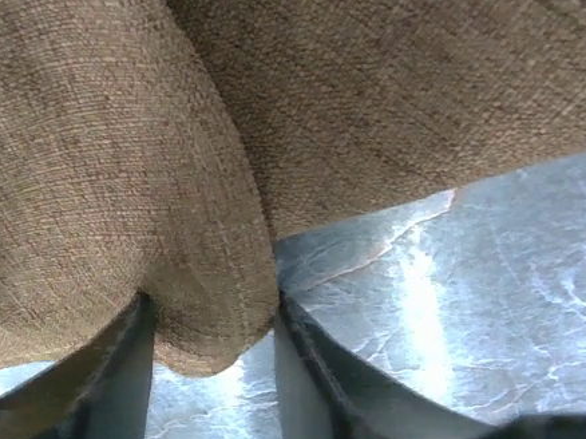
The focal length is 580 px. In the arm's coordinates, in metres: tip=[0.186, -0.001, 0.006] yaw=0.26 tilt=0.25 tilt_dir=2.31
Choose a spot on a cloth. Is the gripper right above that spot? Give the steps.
Cloth: pixel (7, 121)
Going straight down, the gripper lands at: (213, 309)
Error right in the picture ≈ -0.041 m
Error up in the picture ≈ 0.053 m
Picture right, in the arm's axes = (cos(yaw), sin(yaw)) = (cos(0.26), sin(0.26)) = (0.966, 0.257)
Picture up, in the arm's axes = (-sin(yaw), cos(yaw)) = (-0.257, 0.966)
Move = error right × picture right + error up × picture up = -0.041 × (0.966, 0.257) + 0.053 × (-0.257, 0.966) = (-0.053, 0.041) m
Goal = tip + move = (0.186, -0.001) + (-0.053, 0.041) = (0.133, 0.040) m
Length of the move = √((-0.053)² + 0.041²) = 0.067 m
Lined up (within 0.02 m)? 0.067 ≥ 0.02, so no
